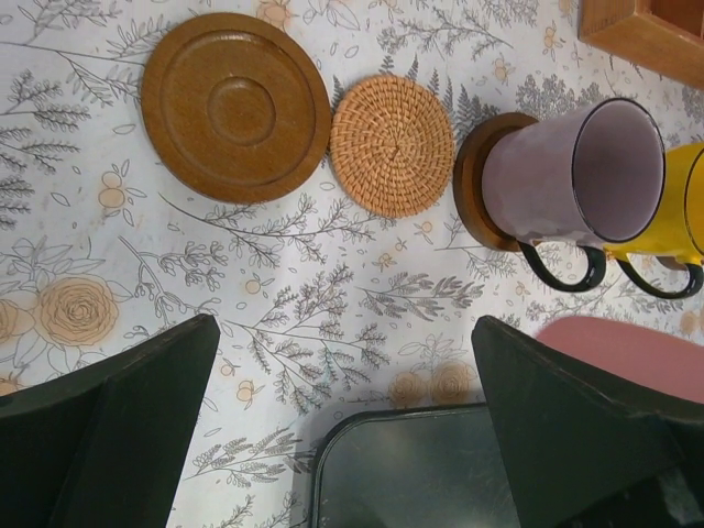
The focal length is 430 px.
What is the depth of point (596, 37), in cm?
36.0
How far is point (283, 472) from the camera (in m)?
0.29
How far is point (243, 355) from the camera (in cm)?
27.1
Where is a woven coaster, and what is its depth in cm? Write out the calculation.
Position in the image: (392, 143)
Edge pixels: (383, 214), (400, 78)
Size in pixels = √((400 − 383)² + (214 − 78)²) = 137 px
Real size ≈ 9.5 cm
Distance from the camera = focal length × real size / size in pixels = 430 × 9.5 / 137 = 29.8 cm
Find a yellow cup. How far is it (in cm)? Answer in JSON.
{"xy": [673, 235], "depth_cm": 30.9}
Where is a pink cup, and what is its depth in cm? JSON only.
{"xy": [573, 198], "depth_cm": 24.7}
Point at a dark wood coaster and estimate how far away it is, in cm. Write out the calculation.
Position in the image: (235, 107)
Edge pixels: (142, 108), (329, 108)
Size in pixels = 329 − 142 = 187 px
Real size ≈ 10.7 cm
Distance from the camera = focal length × real size / size in pixels = 430 × 10.7 / 187 = 24.6 cm
